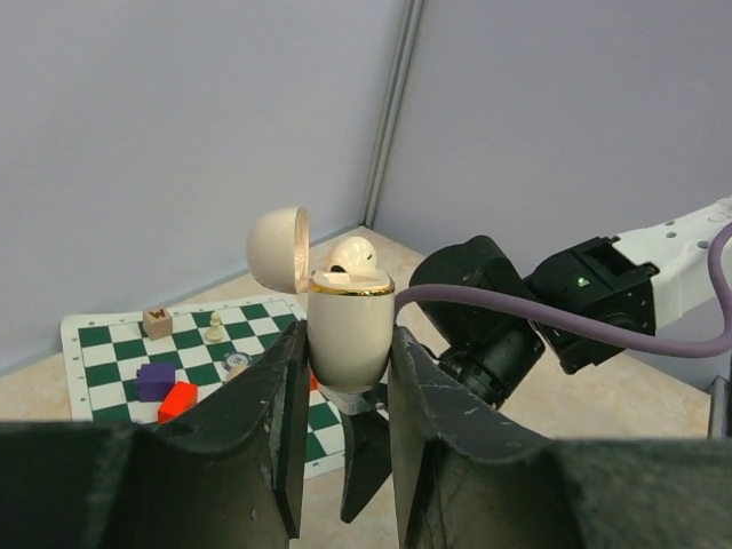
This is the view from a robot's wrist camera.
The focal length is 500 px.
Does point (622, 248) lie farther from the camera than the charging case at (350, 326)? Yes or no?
Yes.

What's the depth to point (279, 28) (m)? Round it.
Point (279, 28) sits about 0.71 m away.

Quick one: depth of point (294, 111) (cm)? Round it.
Maybe 81 cm.

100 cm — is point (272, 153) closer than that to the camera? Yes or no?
Yes.

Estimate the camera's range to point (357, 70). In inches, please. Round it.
Its depth is about 35 in.

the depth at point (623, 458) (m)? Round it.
Looks like 0.03 m.

